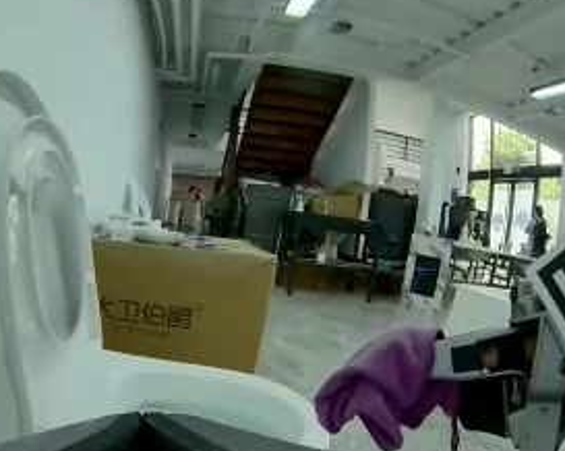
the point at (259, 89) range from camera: 421.3 cm
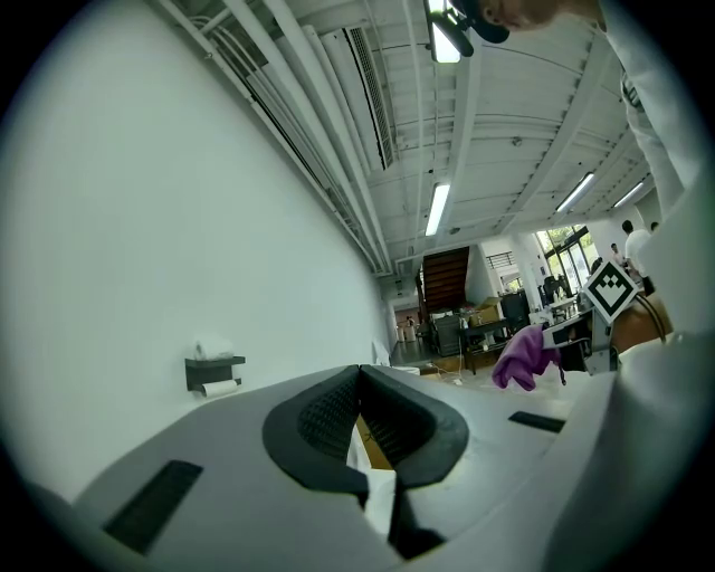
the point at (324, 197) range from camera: 152.4 cm
